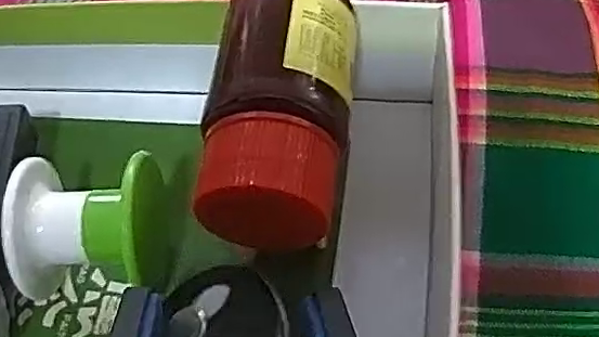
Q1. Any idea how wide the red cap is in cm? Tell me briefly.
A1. Something like 2.6 cm.

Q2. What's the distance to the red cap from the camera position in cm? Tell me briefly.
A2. Close to 12.0 cm.

